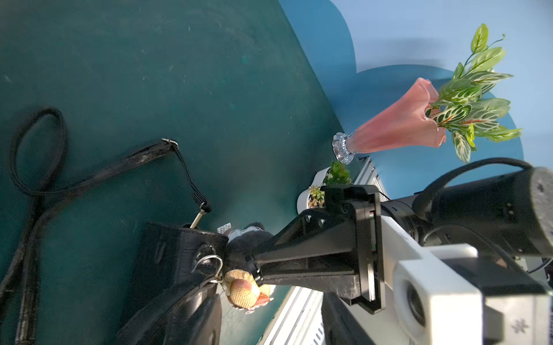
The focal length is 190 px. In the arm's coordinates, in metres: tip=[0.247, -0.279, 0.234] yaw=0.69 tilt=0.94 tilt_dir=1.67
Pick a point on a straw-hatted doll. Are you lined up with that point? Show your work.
Straw-hatted doll: pixel (244, 291)
Going straight down, the gripper lands at: (211, 267)
Gap right in the picture: about 0.018 m
Gap up in the picture: about -0.014 m
Picture right, in the arm's axes = (cos(yaw), sin(yaw)) = (cos(0.69), sin(0.69)) = (0.771, 0.637)
Picture up, in the arm's axes = (-sin(yaw), cos(yaw)) = (-0.637, 0.771)
Move = gap right * picture right + gap up * picture up = 0.018 * (0.771, 0.637) + (-0.014) * (-0.637, 0.771) = (0.023, 0.001) m
New position = tip + move = (0.247, -0.279) + (0.023, 0.001) = (0.270, -0.278) m
Length of the move = sqrt(0.023^2 + 0.001^2) = 0.023 m
Lined up (within 0.02 m)? 0.023 >= 0.02, so no
